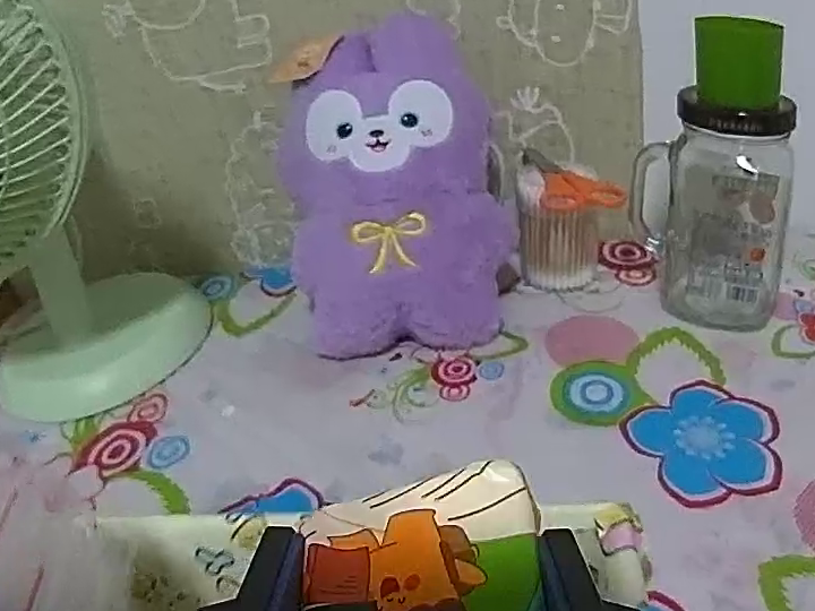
Which of the green lid or the purple plush toy would a compact lightbox more easily hold for photographing?

The green lid.

From the camera's angle, does the purple plush toy head right if it's pushed away from the green lid?

No.

Would the green lid survive a crop that discards the left half of the image?

Yes.

Centered and lined up on top of the green lid, would the purple plush toy extend past both ends of it?

Yes.

